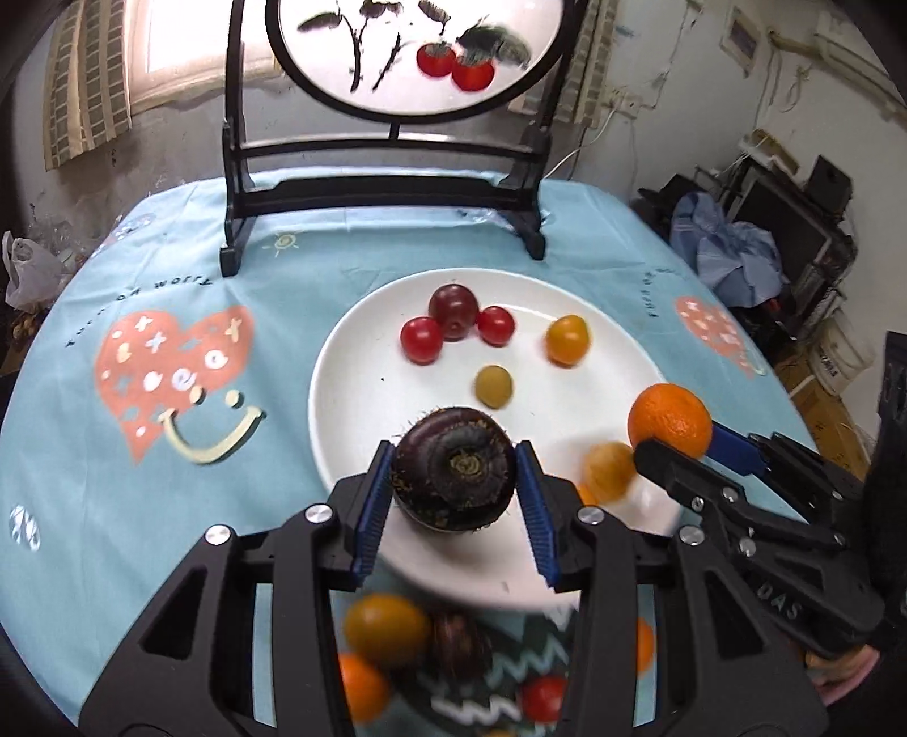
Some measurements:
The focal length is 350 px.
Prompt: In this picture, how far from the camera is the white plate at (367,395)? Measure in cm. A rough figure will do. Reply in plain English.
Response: From where the picture was taken, the white plate at (367,395) is about 22 centimeters away.

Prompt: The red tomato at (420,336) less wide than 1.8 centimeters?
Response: No.

